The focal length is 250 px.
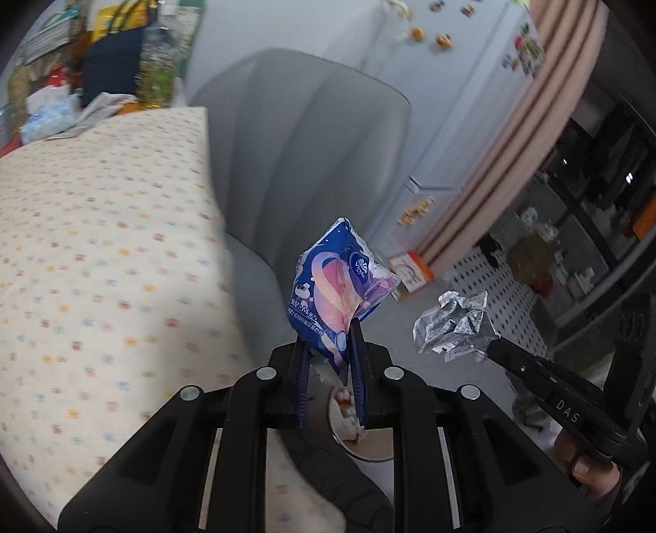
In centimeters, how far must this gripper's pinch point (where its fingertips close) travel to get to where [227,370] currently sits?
8.3

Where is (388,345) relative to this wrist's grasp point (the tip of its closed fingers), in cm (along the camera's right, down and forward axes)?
(27.6, 33.9, 94.5)

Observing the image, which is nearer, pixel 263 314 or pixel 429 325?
pixel 429 325

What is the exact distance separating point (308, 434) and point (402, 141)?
48.0cm

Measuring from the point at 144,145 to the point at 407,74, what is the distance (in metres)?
0.89

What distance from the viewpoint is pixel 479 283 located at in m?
1.66

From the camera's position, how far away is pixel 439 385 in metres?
1.02

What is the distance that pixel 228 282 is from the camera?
21.2cm

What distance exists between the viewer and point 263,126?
45.1 centimetres

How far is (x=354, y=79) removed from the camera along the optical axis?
0.38 metres

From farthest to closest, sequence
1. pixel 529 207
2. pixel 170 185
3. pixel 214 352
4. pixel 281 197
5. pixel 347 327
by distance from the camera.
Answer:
1. pixel 529 207
2. pixel 281 197
3. pixel 170 185
4. pixel 214 352
5. pixel 347 327

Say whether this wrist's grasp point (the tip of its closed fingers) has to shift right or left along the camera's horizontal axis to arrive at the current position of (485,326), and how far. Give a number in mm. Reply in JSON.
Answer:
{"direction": "right", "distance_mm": 129}

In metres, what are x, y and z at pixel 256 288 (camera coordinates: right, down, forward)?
(-0.155, 0.056, 0.536)

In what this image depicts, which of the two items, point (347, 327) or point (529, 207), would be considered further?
point (529, 207)

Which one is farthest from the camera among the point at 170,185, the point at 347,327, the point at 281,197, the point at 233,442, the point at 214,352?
the point at 281,197

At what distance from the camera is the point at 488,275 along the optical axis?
1.78m

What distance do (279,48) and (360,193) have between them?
1.330 feet

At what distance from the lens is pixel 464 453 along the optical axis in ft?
0.15

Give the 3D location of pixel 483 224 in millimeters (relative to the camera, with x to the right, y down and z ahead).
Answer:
(763, -185, 1058)

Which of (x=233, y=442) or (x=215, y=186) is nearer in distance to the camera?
(x=233, y=442)

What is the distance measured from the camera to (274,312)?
0.52 m

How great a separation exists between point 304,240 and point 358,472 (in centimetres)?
41.5

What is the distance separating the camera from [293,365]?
0.08 meters

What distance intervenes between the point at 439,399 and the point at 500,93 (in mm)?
1042

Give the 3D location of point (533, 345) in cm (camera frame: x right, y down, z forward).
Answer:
(164.7, 65.9, 143.4)

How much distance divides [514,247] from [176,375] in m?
2.90

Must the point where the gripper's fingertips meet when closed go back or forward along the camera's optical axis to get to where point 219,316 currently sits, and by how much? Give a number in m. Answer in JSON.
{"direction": "forward", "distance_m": 0.047}
